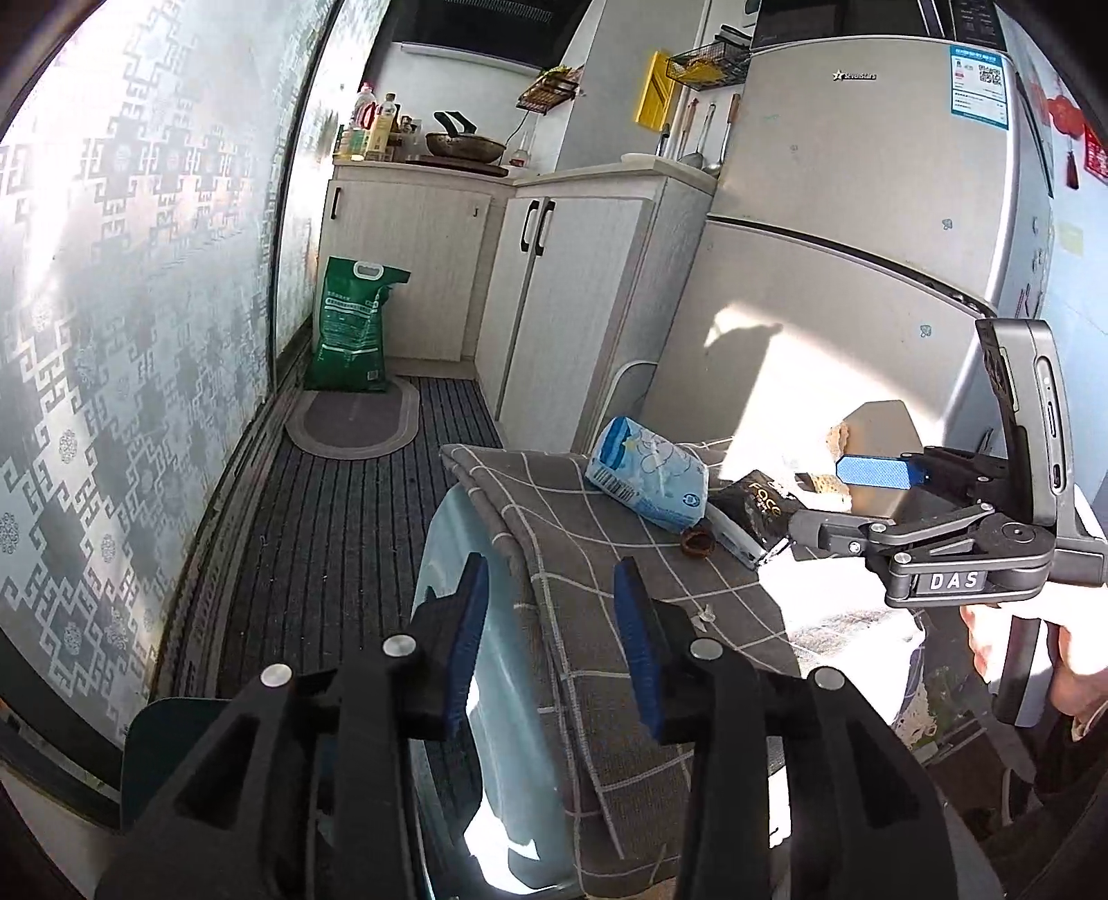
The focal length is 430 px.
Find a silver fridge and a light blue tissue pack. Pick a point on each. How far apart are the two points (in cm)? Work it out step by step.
Silver fridge: at (865, 242), depth: about 27.2 cm
Light blue tissue pack: at (647, 478), depth: about 25.0 cm
Difference across the image: about 31.2 cm
Depth difference = 27.2 - 25.0 = 2.2 cm
Total distance = sqrt(difference across the image^2 + depth difference^2) = sqrt(31.2^2 + 2.2^2) = 31.3 cm
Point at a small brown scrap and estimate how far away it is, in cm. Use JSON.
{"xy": [698, 543], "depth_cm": 24.2}
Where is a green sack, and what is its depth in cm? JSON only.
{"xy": [350, 325], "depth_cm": 115.1}
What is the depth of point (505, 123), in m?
1.362
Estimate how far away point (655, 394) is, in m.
0.611
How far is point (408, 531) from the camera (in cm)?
80.6
